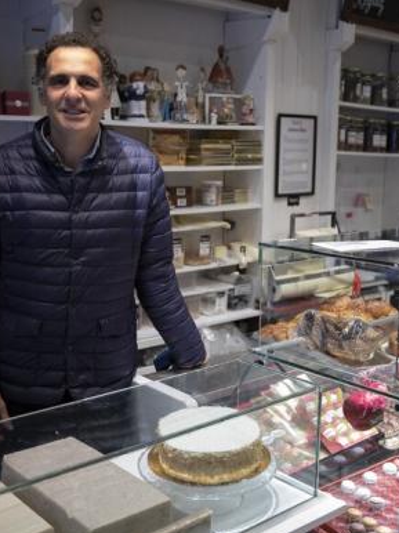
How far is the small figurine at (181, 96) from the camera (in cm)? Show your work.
Edge pixels: (181, 64), (180, 121)
Physical size ≈ 31.3 cm
Size in pixels = √((181 − 180)² + (121 − 64)²) = 57 px
Focal length ≈ 680 px
Distance = focal length × physical size / size in pixels = 680 × 31.3 / 57 = 373.4 cm
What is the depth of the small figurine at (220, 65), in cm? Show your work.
Edge pixels: (220, 44), (220, 91)
Physical size ≈ 27.7 cm
Size in pixels = 91 − 44 = 47 px
Distance = focal length × physical size / size in pixels = 680 × 27.7 / 47 = 400.8 cm
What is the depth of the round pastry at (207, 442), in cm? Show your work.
Edge pixels: (150, 452), (271, 451)
Physical size ≈ 21.8 cm
Size in pixels = √((271 − 150)² + (452 − 451)²) = 121 px
Distance = focal length × physical size / size in pixels = 680 × 21.8 / 121 = 122.5 cm
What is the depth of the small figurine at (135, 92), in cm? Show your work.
Edge pixels: (136, 71), (137, 118)
Physical size ≈ 24.0 cm
Size in pixels = √((137 − 136)² + (118 − 71)²) = 47 px
Distance = focal length × physical size / size in pixels = 680 × 24.0 / 47 = 347.2 cm
